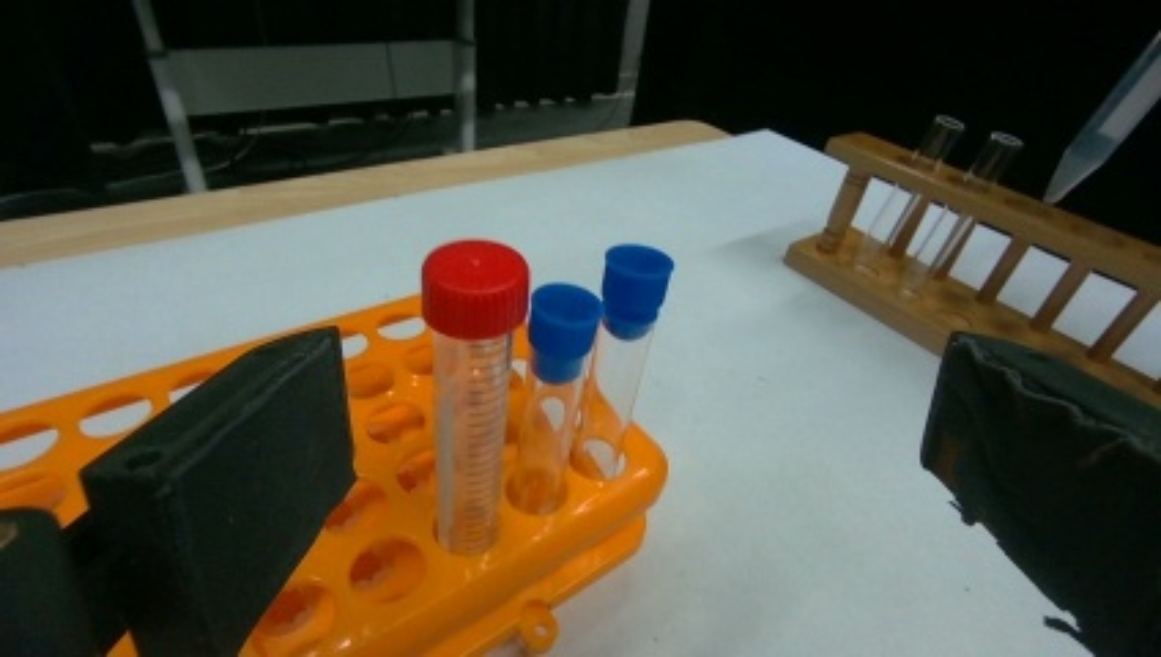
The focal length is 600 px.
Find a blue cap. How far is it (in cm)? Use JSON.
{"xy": [565, 307], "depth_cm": 13.1}
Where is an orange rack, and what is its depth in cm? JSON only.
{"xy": [381, 595], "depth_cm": 14.5}
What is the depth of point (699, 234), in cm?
41.4
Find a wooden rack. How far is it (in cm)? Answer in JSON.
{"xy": [1099, 253], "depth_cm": 26.4}
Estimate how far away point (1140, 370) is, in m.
0.34
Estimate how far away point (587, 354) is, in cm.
13.7
